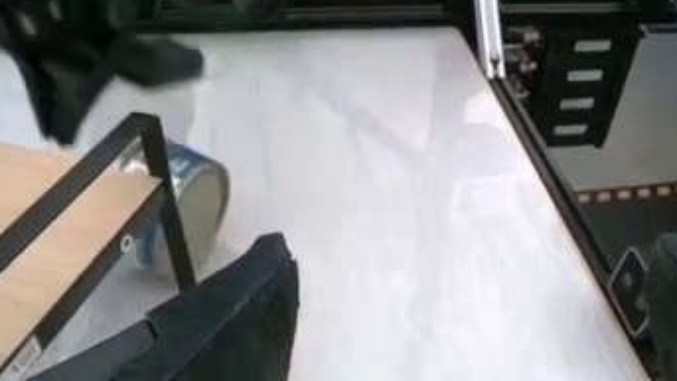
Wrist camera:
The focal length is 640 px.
<question>What's the range from the camera to point column 85, row 222 (centimetres)? Tell me briefly.</question>
<answer>Roughly 27.7 cm from the viewpoint.</answer>
<question>How far away does point column 474, row 354 sit from the point where this was shot (centimetres)? Answer in a sentence.</question>
<answer>I'd say 39.8 cm.</answer>
<question>Tell me the distance from the camera to point column 522, row 72. Answer in centimetres. Tell me briefly.</question>
<answer>About 78.4 cm.</answer>
<question>is point column 599, row 202 nearer to camera compared to point column 158, row 101
(yes/no)</question>
<answer>no</answer>
<question>Depth to point column 553, row 364, please. Answer in centimetres. Answer in a sentence.</question>
<answer>The depth is 39.2 cm.</answer>
<question>What's the depth to point column 630, row 54 (centimetres)? Tell me briefly.</question>
<answer>76.3 cm, roughly.</answer>
